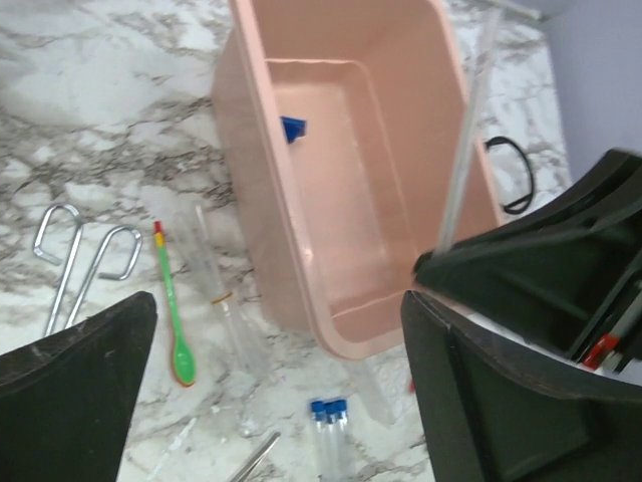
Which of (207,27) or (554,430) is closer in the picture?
(554,430)

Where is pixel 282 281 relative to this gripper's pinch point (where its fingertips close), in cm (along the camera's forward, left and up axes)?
(19.8, 1.7, -1.2)

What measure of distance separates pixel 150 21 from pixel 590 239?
1.346 ft

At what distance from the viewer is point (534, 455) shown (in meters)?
0.07

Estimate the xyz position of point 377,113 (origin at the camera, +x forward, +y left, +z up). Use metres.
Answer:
(0.481, -0.061, 0.139)

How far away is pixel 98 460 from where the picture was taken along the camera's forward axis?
0.10 m

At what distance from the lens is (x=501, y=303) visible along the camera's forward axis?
0.720ft

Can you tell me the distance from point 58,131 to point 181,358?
0.22 m

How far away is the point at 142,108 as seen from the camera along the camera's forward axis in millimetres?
391

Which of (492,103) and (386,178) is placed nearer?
(386,178)

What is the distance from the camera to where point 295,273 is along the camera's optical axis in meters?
0.32

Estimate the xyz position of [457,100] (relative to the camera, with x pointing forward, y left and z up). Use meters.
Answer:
(0.404, -0.125, 0.128)

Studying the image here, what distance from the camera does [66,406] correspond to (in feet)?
0.29

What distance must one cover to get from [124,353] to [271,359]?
308mm

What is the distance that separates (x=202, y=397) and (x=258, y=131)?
232 mm

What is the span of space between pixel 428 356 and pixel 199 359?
301 millimetres

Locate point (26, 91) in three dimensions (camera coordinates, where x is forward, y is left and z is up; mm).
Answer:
(343, 242, 122)

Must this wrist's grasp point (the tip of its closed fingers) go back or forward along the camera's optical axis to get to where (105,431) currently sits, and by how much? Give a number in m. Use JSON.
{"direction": "back", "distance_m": 0.043}

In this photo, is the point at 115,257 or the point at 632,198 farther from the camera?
the point at 115,257

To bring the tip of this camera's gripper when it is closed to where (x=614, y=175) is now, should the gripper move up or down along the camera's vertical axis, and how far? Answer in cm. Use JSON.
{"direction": "up", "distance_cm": 5.3}

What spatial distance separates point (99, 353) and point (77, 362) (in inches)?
0.44

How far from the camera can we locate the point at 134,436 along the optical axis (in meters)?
0.34

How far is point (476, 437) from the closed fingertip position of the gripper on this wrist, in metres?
0.08

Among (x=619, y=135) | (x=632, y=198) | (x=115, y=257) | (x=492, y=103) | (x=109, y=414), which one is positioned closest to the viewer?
(x=109, y=414)

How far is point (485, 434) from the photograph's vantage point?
8.8 cm

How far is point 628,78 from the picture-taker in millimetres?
704

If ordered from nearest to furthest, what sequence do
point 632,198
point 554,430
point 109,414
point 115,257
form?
point 554,430 → point 109,414 → point 632,198 → point 115,257
